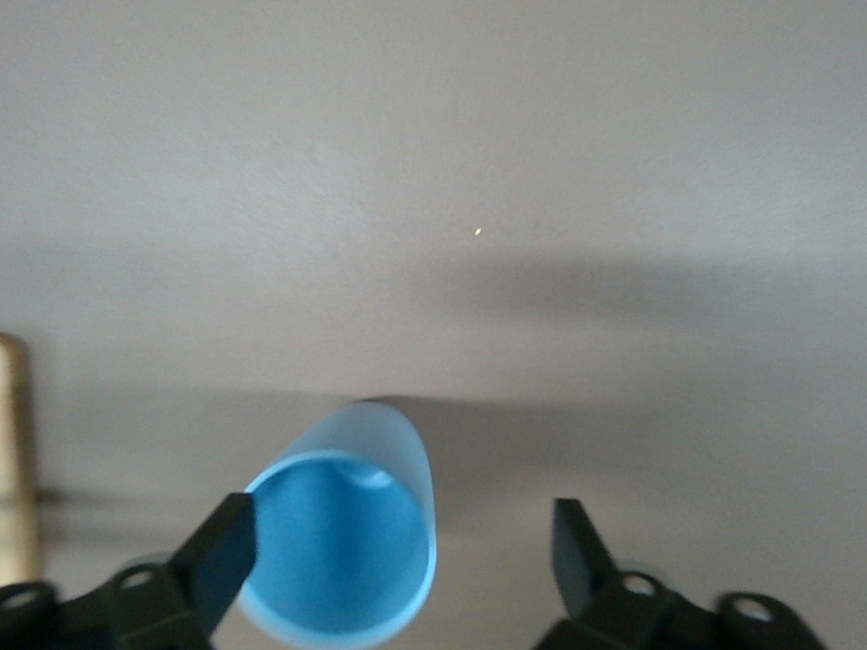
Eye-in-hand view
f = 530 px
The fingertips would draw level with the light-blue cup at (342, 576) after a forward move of 5.4 centimeters.
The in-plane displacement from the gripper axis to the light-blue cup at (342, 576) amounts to 3.0 centimeters left and 4.7 centimeters down.
